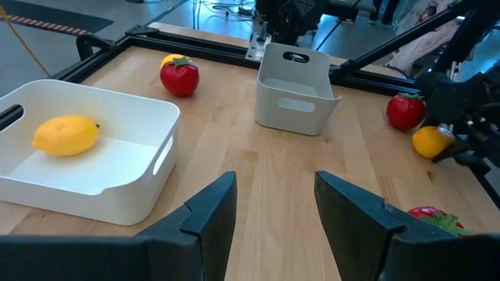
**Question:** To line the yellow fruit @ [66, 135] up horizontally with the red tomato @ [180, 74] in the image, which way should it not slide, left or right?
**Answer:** left

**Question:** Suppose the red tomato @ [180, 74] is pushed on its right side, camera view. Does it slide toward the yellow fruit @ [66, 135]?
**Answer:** yes

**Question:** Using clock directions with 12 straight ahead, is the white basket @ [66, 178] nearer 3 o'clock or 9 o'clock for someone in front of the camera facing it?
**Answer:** 3 o'clock

